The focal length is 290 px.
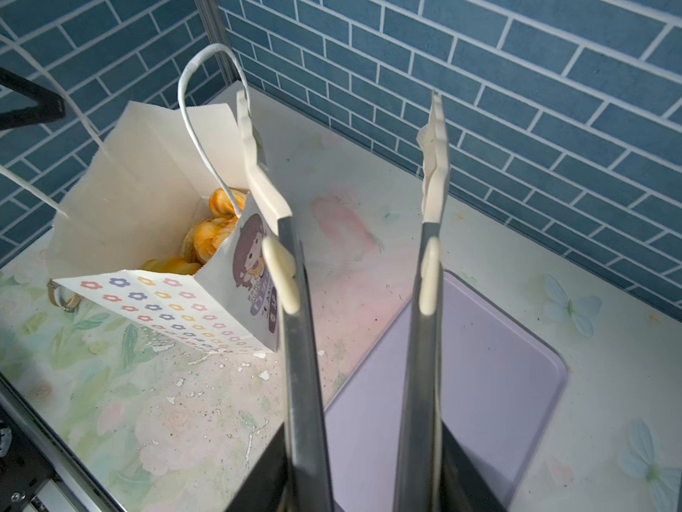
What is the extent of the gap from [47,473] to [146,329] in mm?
204

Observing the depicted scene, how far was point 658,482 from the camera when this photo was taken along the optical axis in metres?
0.386

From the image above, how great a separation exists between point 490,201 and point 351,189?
29.4 centimetres

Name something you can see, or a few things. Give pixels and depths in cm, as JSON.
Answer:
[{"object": "lavender tray", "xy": [494, 376], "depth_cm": 45.3}]

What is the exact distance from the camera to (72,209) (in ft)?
0.946

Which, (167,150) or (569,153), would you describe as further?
(569,153)

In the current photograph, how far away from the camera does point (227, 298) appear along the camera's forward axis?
0.948 feet

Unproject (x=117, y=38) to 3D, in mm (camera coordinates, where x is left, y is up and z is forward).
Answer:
(430, 392, 604)

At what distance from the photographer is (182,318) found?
316mm

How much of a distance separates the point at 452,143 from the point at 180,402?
25.00 inches

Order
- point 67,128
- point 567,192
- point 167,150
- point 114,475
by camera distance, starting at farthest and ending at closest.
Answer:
point 67,128 > point 567,192 > point 114,475 > point 167,150

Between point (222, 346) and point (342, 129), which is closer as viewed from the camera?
point (222, 346)

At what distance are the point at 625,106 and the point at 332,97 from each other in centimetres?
52.3

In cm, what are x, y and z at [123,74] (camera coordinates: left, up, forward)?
(44.5, 34.8, 63.8)

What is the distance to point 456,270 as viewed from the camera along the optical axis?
543 millimetres

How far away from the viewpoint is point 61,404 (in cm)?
46.1

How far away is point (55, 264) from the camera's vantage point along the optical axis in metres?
0.268

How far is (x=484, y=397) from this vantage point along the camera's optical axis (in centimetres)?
44.0
